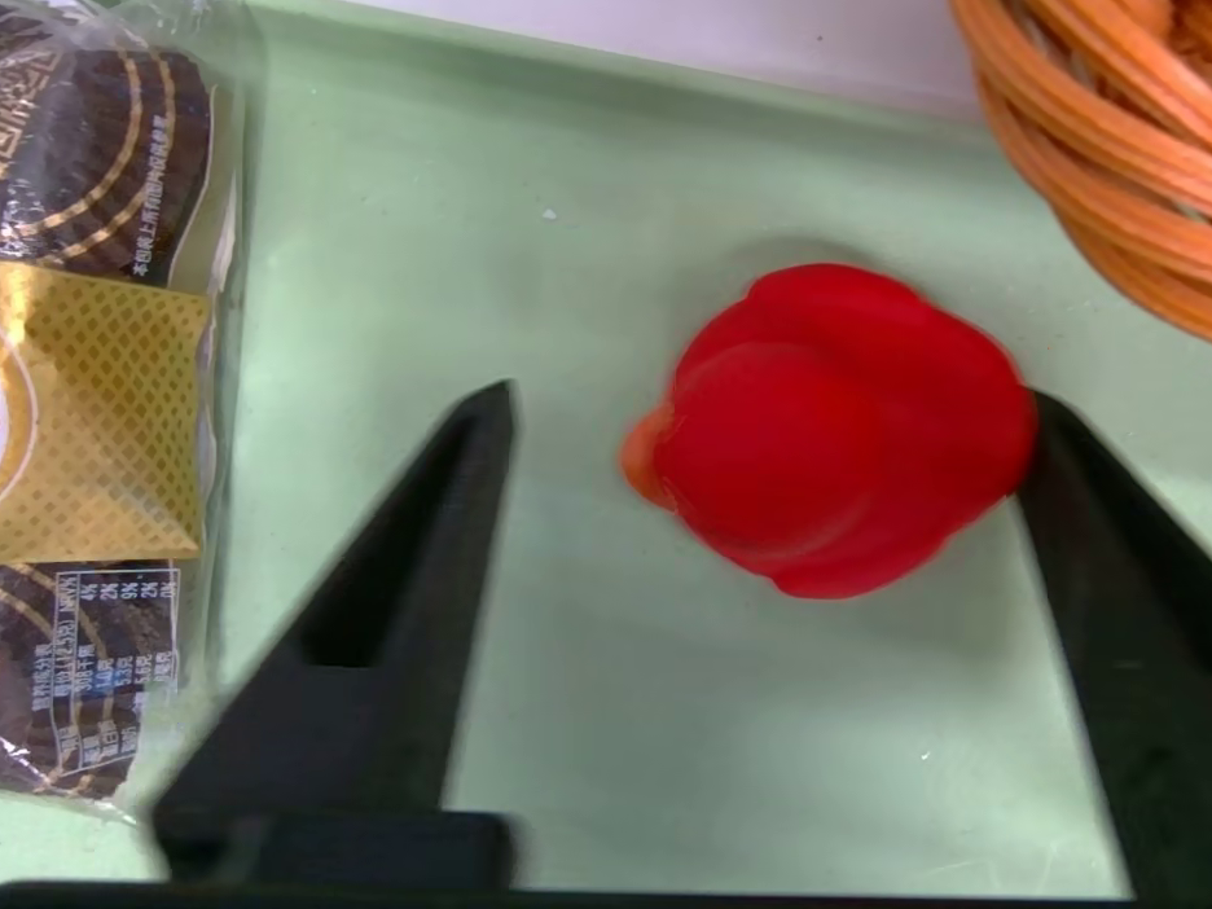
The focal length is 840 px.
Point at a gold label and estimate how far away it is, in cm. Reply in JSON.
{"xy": [27, 363], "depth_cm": 11.0}
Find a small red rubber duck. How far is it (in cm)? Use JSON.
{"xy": [833, 440], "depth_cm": 9.3}
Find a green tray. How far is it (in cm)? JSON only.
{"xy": [527, 198], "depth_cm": 13.5}
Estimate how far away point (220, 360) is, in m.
0.138
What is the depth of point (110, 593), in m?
0.124
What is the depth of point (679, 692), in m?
0.139
